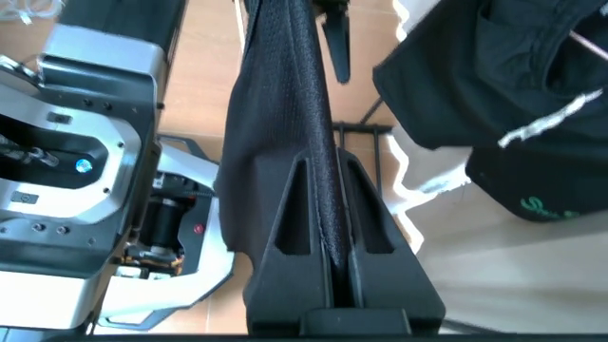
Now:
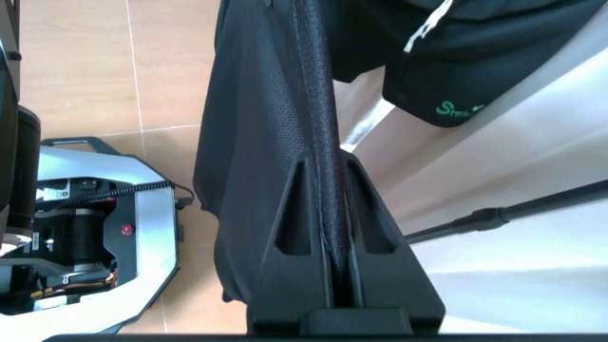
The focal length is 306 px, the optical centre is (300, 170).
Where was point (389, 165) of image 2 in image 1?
[455, 230]
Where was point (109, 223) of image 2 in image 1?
[186, 219]
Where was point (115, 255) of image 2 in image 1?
[183, 246]
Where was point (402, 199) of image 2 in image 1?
[461, 268]
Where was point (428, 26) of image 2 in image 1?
[532, 130]
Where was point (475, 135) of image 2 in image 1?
[560, 239]
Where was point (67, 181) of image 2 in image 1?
[162, 174]
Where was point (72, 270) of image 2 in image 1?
[149, 250]
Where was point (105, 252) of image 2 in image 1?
[177, 241]
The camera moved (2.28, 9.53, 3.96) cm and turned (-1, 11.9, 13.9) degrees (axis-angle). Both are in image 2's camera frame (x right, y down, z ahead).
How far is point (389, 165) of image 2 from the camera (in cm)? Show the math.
Match in image 1: (455, 230)
Lens distortion: small
Corrected for the turn = (455, 230) rotated by (1, -11.9, -13.9) degrees = (390, 191)
Disparity in y = 191 − 165 = 26 px
Pixels from centre = 191 − 170 = 21 px
Depth = (focal length × move down − pixels from centre × move ahead) / disparity = (306 × 9.53 − 21 × 3.96) / 26 = (2916.18 − 83.16) / 26 = 2833.02 / 26 = 109.0 cm
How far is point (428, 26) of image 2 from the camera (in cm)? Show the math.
Match in image 1: (532, 130)
Lens distortion: small
Corrected for the turn = (532, 130) rotated by (1, -11.9, -13.9) degrees = (431, 88)
Disparity in y = 88 − 26 = 62 px
Pixels from centre = 88 − 170 = -82 px
Depth = (focal length × move down − pixels from centre × move ahead) / disparity = (306 × 9.53 − (-82) × 3.96) / 62 = (2916.18 − (-324.72)) / 62 = 3240.9 / 62 = 52.3 cm
